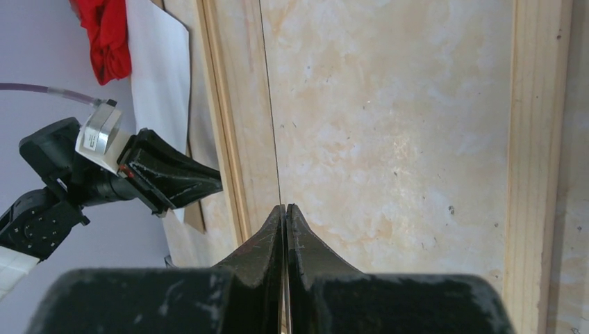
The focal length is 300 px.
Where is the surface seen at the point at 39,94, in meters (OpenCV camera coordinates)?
(-0.555, -0.163, 0.646)

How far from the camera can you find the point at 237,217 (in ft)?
1.333

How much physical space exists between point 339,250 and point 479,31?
20.4 centimetres

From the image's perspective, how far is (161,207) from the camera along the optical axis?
39.5 cm

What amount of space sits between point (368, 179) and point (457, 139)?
7.5 centimetres

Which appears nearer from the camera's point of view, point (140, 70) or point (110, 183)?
point (110, 183)

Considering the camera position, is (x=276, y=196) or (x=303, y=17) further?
(x=276, y=196)

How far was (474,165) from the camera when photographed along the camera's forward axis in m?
0.177

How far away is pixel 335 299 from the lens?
31 mm

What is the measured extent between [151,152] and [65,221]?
138 mm

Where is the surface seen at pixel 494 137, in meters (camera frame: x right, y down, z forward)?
(0.111, -0.018, 0.165)

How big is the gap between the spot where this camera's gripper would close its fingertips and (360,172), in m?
0.112

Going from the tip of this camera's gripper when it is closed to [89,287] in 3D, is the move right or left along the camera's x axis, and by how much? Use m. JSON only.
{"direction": "left", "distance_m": 0.018}

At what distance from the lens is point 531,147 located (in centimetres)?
15.2

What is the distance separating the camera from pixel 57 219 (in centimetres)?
36.6

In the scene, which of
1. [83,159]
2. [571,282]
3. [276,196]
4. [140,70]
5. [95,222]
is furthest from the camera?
[95,222]

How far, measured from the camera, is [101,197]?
39.4 centimetres

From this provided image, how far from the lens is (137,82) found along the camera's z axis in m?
0.649

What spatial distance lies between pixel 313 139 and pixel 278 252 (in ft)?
0.633

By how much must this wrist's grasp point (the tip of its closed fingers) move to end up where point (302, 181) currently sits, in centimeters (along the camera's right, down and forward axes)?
(1.2, -0.8, 15.3)

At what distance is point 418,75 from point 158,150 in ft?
1.042

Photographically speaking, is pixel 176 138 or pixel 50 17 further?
pixel 50 17

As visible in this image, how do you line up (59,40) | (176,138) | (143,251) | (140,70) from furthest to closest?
(143,251)
(59,40)
(140,70)
(176,138)

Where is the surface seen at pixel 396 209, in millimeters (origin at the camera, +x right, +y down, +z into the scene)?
(77, 30, 225)

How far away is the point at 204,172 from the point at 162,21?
0.262 m

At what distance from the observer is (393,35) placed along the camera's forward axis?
19.6 cm

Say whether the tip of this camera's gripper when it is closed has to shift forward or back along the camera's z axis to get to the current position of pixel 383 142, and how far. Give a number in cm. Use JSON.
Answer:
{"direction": "forward", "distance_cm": 7.1}
